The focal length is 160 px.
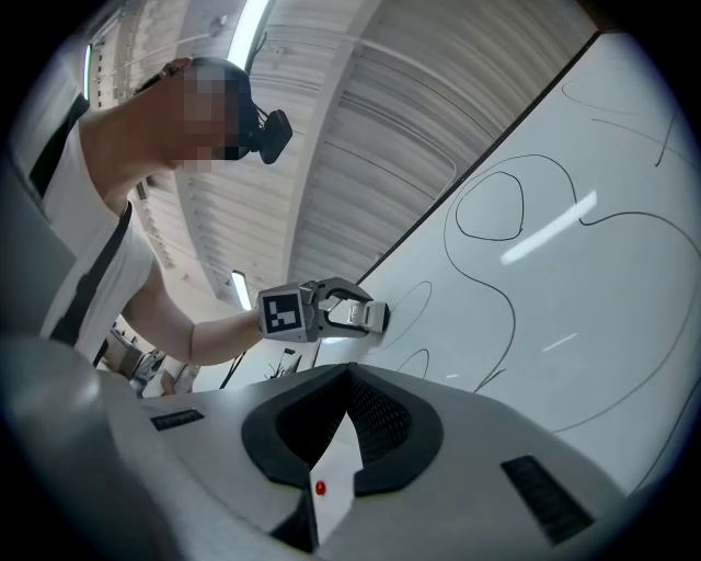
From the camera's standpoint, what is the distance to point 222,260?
2.57 metres

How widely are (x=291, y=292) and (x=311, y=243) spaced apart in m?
1.96

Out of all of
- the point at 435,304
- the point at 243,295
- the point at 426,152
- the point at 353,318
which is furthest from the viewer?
the point at 243,295

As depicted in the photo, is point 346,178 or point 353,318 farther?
point 346,178

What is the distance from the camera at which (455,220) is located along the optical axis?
24.7cm

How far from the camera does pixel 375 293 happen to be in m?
0.42

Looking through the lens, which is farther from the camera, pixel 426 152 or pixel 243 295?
pixel 243 295

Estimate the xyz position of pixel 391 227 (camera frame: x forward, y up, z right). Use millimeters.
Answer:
(1752, 556, 448)

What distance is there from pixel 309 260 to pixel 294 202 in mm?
944

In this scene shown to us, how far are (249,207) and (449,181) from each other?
222.8 cm

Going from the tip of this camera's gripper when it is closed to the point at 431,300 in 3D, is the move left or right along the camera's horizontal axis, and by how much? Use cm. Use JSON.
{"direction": "right", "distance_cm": 12.4}

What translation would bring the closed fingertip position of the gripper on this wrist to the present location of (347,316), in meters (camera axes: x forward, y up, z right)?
(0.424, -0.072, -0.003)

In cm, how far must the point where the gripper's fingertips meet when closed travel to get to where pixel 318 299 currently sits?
17.5

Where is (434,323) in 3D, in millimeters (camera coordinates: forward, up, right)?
(202, -61, 111)

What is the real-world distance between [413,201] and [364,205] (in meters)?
0.50

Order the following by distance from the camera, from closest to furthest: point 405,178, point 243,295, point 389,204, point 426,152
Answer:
point 426,152 → point 405,178 → point 389,204 → point 243,295

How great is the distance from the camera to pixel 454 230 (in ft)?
0.79

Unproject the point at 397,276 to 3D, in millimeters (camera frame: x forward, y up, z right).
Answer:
(355, 3, 101)

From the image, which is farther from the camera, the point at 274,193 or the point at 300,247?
the point at 300,247

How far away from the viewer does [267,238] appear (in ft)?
6.86

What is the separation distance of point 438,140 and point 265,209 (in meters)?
1.93

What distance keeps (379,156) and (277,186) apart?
1.08 m

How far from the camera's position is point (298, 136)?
3.883 ft

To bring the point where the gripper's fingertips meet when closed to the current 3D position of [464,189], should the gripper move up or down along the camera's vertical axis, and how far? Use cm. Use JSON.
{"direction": "up", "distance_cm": 21.7}

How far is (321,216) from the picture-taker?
177.4cm

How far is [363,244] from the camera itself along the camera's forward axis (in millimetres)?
1987

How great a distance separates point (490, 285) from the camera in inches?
5.90
